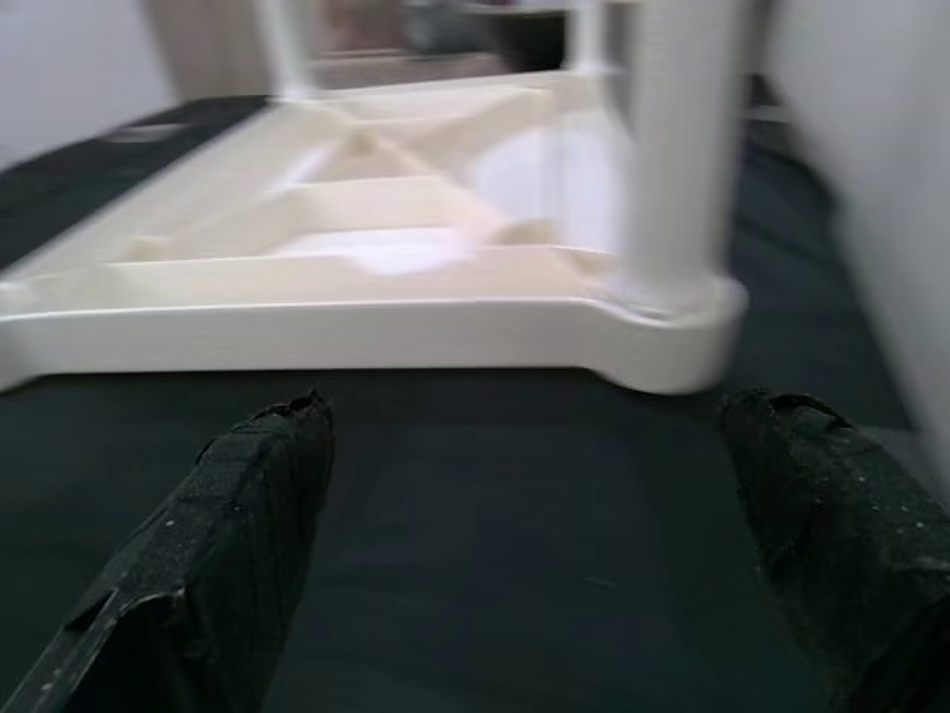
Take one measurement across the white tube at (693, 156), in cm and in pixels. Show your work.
Real size ≈ 3.3 cm
Edges: (635, 151), (736, 160)
Size in pixels = √((736 − 635)² + (160 − 151)²) = 101 px
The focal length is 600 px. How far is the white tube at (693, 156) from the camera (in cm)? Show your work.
Distance from the camera = focal length × real size ÷ size in pixels = 600 × 3.3 ÷ 101 = 19.6 cm
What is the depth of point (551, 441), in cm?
22.3
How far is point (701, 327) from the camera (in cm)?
22.2
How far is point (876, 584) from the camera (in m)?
0.06
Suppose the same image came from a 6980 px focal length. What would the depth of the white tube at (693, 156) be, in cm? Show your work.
Distance from the camera = focal length × real size ÷ size in pixels = 6980 × 3.3 ÷ 101 = 228.1 cm
